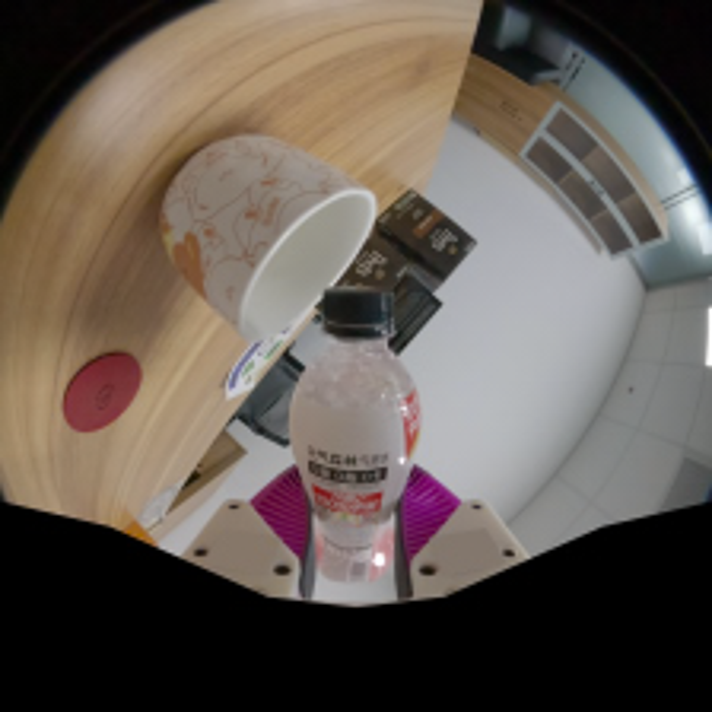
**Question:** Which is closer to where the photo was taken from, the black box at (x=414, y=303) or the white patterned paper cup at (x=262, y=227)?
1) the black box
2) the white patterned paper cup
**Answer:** 2

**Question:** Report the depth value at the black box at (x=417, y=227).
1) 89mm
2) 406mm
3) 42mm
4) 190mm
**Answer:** 2

